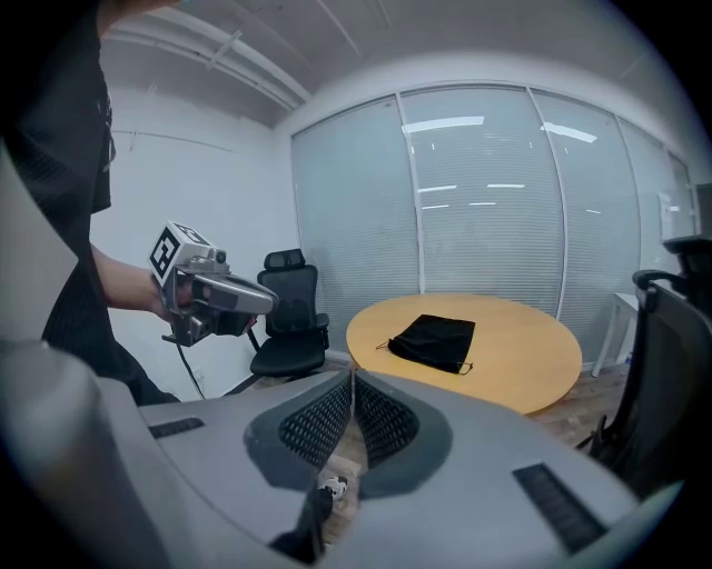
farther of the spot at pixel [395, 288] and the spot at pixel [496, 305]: the spot at pixel [395, 288]
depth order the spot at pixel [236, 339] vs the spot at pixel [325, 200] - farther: the spot at pixel [325, 200]
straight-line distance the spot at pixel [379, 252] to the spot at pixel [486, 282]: 82 centimetres
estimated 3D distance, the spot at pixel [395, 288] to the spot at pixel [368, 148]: 115 centimetres
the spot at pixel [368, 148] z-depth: 111 centimetres
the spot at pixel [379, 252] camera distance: 129 centimetres
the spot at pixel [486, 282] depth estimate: 100 centimetres
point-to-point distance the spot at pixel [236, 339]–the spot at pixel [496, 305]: 184 centimetres
